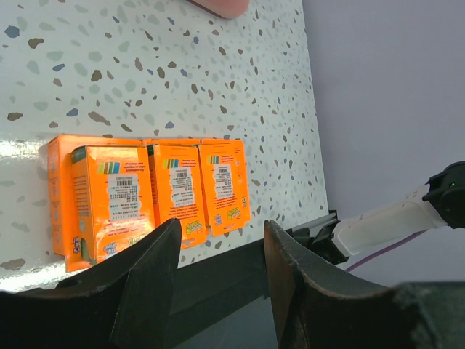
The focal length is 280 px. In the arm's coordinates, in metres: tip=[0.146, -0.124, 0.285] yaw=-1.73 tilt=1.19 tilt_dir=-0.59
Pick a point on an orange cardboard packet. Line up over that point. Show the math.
Orange cardboard packet: at (110, 174)
Going straight down, the gripper lands at: (77, 222)
Gap right in the picture ~ 0.020 m
Gap up in the picture ~ 0.050 m
Picture right, in the arm's axes = (cos(yaw), sin(yaw)) = (cos(-1.73), sin(-1.73)) = (-0.159, -0.987)
Picture up, in the arm's axes = (-sin(yaw), cos(yaw)) = (0.987, -0.159)
Move = gap right * picture right + gap up * picture up = 0.020 * (-0.159, -0.987) + 0.050 * (0.987, -0.159) = (0.046, -0.028) m
Target = tip + move = (0.146, -0.124) + (0.046, -0.028) = (0.192, -0.152) m
Distance to move = sqrt(0.046**2 + (-0.028)**2) = 0.054 m
Lined up already (within 0.02 m)? 0.054 >= 0.02, so no
